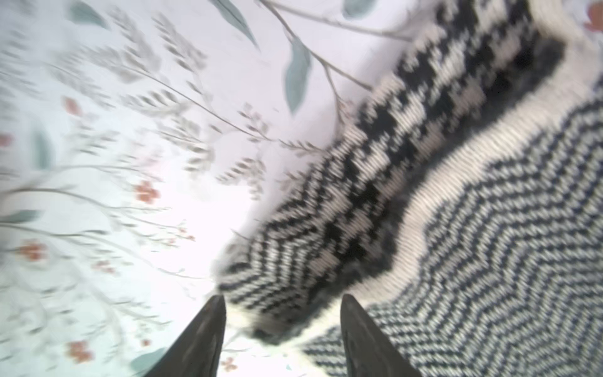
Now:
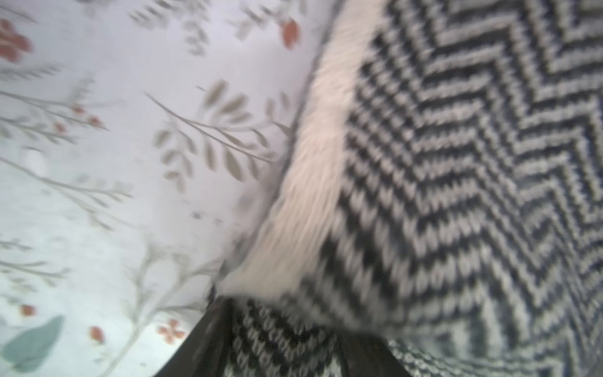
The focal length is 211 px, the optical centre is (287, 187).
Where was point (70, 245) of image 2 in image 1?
[177, 308]
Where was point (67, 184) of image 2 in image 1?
[177, 272]
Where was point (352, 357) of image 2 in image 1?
on the gripper
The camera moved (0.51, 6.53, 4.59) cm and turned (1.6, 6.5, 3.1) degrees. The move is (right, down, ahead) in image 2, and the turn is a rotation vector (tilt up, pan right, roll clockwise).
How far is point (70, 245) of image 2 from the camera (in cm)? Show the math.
Match in image 1: (177, 308)
Lens distortion: small, but non-square pixels can throw off triangulation
Estimated depth ≈ 9.2 cm
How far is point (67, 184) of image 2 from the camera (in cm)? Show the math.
Match in image 1: (177, 272)
Lens distortion: small
Without the rotation = (177, 272) rotated by (-1.6, -6.5, -3.1) degrees = (148, 292)
Disparity in y = 292 − 184 = 108 px
Pixels from centre = 292 − 187 = 105 px
Depth = (focal length × move down − pixels from centre × move ahead) ÷ disparity = (211 × 6.53 − 105 × 4.59) ÷ 108 = (1377.83 − 481.95) ÷ 108 = 895.88 ÷ 108 = 8.3 cm
